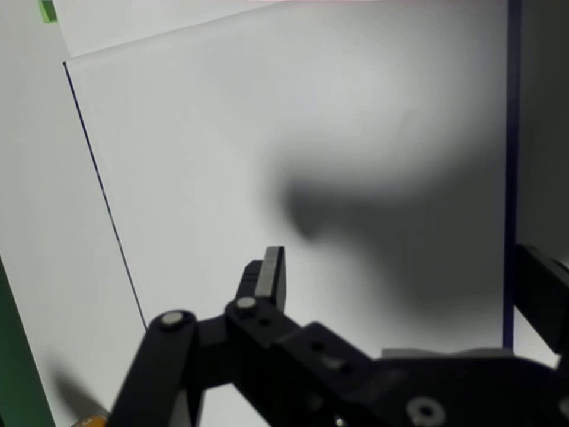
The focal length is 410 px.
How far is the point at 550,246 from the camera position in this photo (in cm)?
15.2

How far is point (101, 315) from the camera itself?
0.35 meters

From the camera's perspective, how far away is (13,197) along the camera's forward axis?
383 mm

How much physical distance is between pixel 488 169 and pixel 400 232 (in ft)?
0.15

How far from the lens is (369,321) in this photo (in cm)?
20.4

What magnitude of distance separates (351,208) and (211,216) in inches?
3.42

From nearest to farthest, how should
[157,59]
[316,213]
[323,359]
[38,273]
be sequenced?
[323,359]
[316,213]
[157,59]
[38,273]

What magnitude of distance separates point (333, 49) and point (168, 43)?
95 mm

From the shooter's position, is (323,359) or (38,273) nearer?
(323,359)

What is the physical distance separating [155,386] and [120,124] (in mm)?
205

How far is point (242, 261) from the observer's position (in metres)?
0.24

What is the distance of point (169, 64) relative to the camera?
0.22m

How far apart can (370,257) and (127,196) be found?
16.5cm

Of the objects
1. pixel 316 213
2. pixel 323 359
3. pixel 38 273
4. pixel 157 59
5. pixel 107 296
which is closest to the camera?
pixel 323 359

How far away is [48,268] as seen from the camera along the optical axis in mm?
379

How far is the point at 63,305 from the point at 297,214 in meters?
0.28

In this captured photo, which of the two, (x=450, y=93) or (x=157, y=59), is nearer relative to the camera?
(x=450, y=93)

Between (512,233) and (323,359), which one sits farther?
(512,233)

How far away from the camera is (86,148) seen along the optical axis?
0.989 ft

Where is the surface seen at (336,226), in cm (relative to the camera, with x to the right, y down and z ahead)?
(2.6, 0.6, 20.0)

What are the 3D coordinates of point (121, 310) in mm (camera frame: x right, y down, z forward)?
(-127, 76, 328)

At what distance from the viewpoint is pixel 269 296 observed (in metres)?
0.12

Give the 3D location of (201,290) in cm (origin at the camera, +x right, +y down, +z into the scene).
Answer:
(-5.2, 4.9, 26.2)
